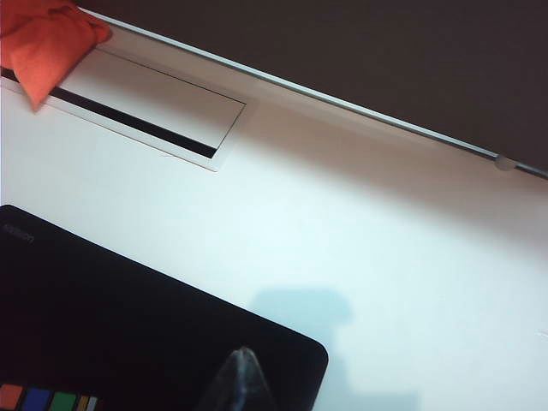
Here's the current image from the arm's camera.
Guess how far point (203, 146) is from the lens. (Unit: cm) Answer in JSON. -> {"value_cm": 44.5}
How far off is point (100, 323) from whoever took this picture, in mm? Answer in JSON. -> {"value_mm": 350}
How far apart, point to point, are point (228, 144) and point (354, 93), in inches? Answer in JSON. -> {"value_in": 6.1}
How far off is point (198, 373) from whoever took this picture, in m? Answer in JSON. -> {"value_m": 0.333}
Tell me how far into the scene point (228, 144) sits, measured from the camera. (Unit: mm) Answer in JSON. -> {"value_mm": 448}
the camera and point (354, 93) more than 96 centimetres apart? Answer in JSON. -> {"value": false}
